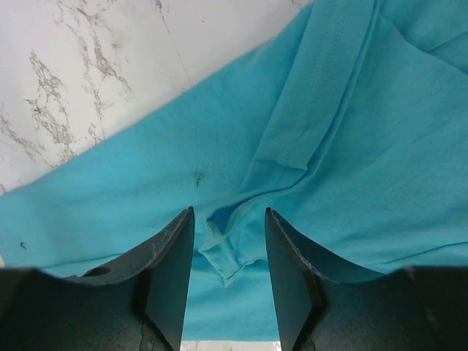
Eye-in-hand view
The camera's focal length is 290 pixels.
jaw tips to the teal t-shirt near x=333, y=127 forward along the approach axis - 4.3 centimetres
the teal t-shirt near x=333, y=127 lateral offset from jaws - Right by 5.9 centimetres
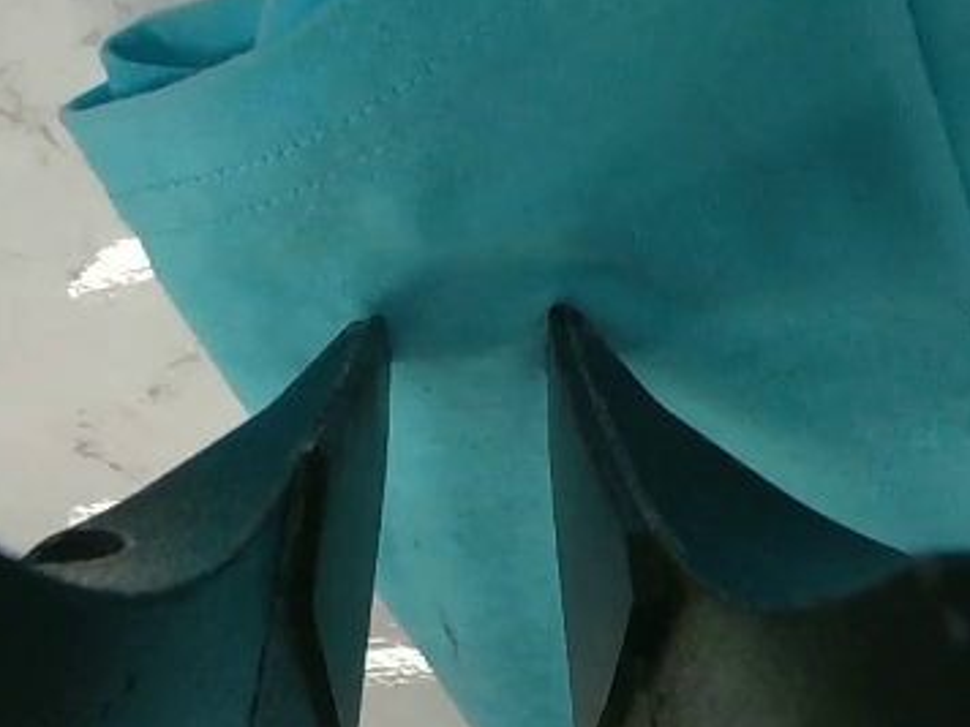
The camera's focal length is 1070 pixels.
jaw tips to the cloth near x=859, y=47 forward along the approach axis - 0.9 centimetres
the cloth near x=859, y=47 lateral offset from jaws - Right by 4.5 centimetres
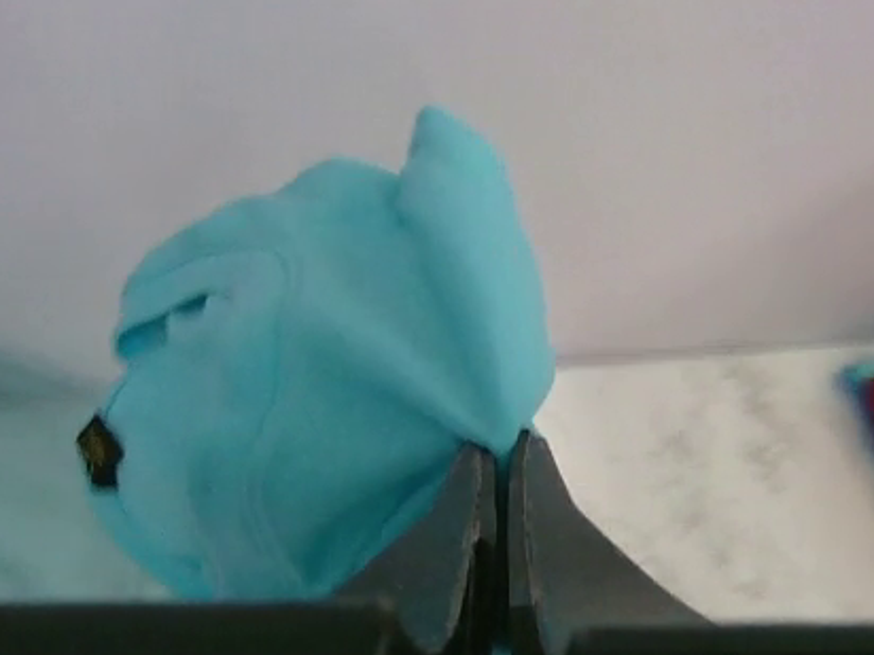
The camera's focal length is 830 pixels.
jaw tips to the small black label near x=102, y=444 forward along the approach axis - 1.1 centimetres
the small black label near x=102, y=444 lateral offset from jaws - Left by 8.1 centimetres
